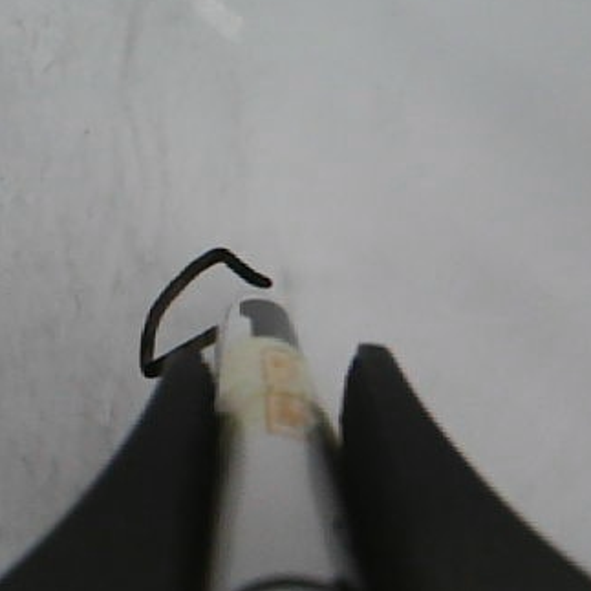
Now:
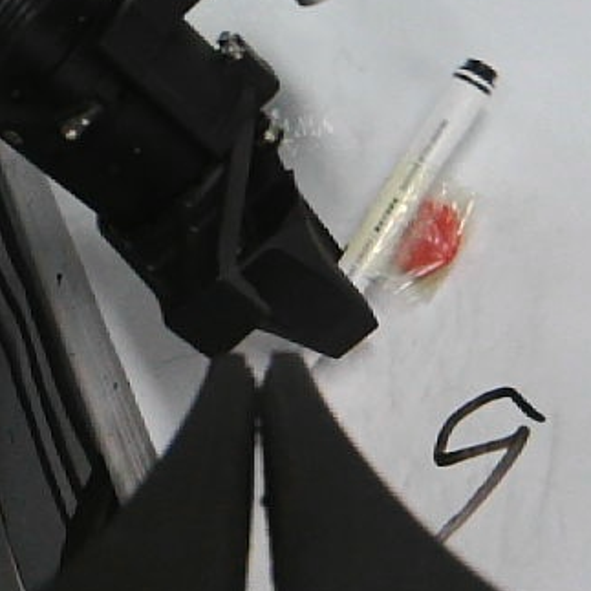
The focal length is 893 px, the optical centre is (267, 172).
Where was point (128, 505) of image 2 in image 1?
on the gripper
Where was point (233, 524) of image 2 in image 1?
on the gripper
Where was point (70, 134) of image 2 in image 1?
moved
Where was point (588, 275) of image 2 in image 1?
[299, 58]
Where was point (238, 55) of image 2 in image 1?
moved
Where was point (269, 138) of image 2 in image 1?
moved
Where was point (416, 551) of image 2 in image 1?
on the gripper
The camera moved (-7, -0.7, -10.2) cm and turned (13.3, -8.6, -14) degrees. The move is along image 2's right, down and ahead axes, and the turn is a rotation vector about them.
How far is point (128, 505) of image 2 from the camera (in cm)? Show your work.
Same point in image 1: it moves with the camera, so can't triangulate
Estimated depth ~ 7.7 cm
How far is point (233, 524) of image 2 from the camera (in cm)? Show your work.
Same point in image 1: it moves with the camera, so can't triangulate
Estimated depth ~ 7.4 cm
